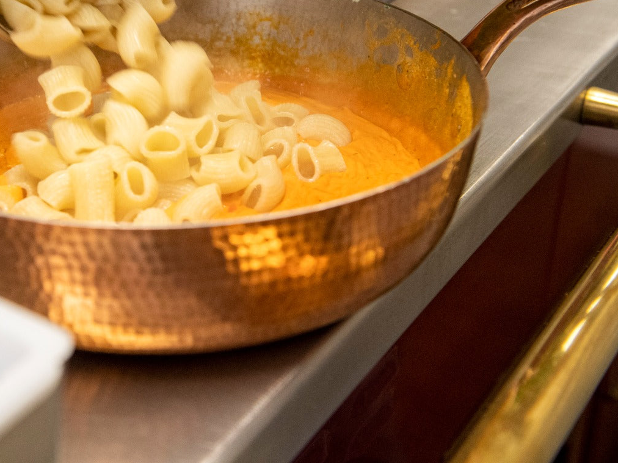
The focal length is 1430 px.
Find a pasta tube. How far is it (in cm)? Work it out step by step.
Location: (186, 75)
Endpoints: (183, 41), (189, 113)
Size in the image = √((189 - 183)² + (113 - 41)²) = 72 px
Actual size ≈ 3.5 cm
Depth = focal length · actual size / size in the image = 1430 · 3.5 / 72 = 69.5 cm
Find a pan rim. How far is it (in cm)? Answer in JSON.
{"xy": [171, 227], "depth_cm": 50.1}
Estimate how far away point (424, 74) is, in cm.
68.4
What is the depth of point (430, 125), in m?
0.690
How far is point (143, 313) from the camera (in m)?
0.521
